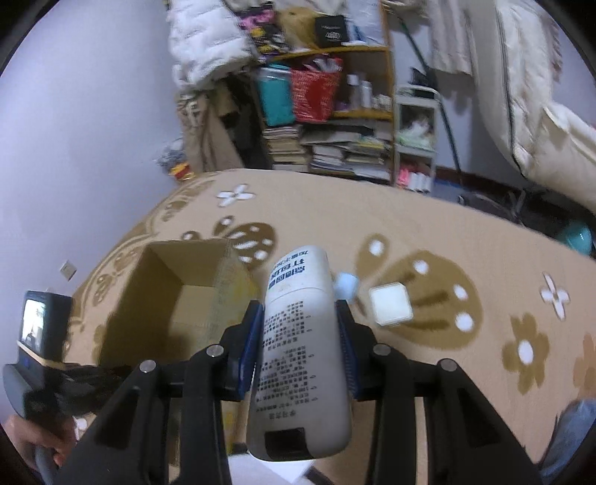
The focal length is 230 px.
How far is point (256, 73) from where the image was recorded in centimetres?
84.6

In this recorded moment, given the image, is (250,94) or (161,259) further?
(250,94)

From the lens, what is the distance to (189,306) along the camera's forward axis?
325 millimetres

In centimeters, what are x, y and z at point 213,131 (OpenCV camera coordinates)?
(-45.6, -63.5, 108.2)

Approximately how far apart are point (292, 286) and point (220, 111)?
4.091ft

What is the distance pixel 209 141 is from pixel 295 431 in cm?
134.0

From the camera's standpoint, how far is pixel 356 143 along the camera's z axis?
1.009 metres

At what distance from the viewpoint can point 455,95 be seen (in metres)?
0.756

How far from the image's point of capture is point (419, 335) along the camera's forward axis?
240 millimetres

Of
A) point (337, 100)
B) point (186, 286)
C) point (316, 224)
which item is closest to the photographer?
point (186, 286)

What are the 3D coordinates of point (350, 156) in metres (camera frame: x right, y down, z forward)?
(0.274, -0.467, 1.091)

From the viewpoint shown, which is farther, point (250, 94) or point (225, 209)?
point (250, 94)

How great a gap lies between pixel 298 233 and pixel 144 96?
1344 millimetres

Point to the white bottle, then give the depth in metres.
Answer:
(302, 335), 0.090 metres

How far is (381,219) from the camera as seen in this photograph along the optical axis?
387 mm

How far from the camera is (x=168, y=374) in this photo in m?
0.066

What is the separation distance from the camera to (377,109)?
886mm

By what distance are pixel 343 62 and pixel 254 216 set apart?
0.950 meters

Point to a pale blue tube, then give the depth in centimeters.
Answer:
[345,285], 29.1 centimeters
